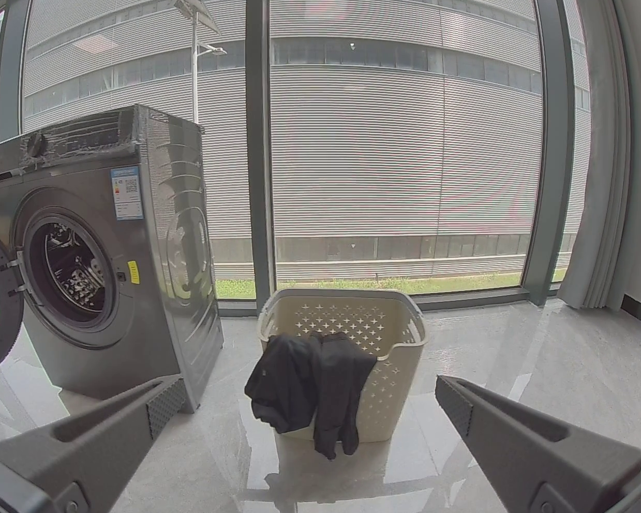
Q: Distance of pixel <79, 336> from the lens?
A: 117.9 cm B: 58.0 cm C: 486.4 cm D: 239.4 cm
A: B: 58.0 cm
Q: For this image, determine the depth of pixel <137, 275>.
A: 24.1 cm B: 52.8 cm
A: B: 52.8 cm
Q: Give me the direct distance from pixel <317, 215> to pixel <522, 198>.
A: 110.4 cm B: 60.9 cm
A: A: 110.4 cm
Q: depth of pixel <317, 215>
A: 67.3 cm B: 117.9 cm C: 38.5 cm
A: B: 117.9 cm
